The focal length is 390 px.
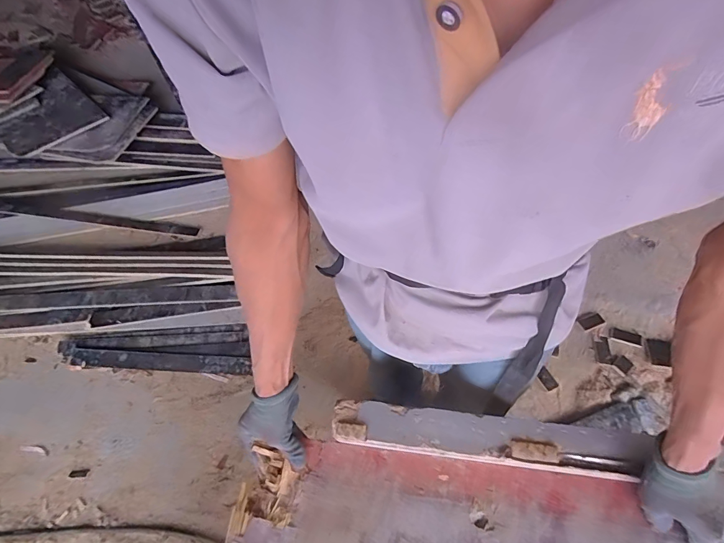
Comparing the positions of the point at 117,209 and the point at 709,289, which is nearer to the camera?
the point at 709,289

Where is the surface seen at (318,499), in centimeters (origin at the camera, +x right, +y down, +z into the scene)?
(-6.2, 32.3, 54.8)

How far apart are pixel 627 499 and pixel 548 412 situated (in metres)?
0.924

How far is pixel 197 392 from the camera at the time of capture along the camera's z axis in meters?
1.442

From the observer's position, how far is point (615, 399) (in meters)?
1.373

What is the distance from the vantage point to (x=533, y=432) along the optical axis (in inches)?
21.80

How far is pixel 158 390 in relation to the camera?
4.765 feet

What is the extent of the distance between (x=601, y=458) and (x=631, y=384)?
1.106 metres

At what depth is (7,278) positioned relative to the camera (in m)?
1.701

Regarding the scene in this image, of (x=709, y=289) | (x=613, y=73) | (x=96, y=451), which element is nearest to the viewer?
(x=613, y=73)

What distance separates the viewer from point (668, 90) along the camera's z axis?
0.577ft

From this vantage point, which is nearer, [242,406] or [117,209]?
[242,406]

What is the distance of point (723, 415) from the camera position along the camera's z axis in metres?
0.395

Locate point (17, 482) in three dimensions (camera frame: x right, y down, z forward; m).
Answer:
(-1.166, 0.715, 1.310)

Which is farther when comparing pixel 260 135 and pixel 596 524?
pixel 596 524

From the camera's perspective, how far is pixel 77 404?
57.22 inches

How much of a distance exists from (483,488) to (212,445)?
3.537 feet

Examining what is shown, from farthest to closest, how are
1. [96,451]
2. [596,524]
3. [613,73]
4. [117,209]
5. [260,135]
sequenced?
[117,209], [96,451], [596,524], [260,135], [613,73]

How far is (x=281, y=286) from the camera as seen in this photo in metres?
0.432

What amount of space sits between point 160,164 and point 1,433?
4.638 ft

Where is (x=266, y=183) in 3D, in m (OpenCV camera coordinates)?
(-0.082, -0.076, 0.334)

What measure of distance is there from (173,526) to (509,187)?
4.765 ft

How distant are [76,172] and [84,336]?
1176 millimetres
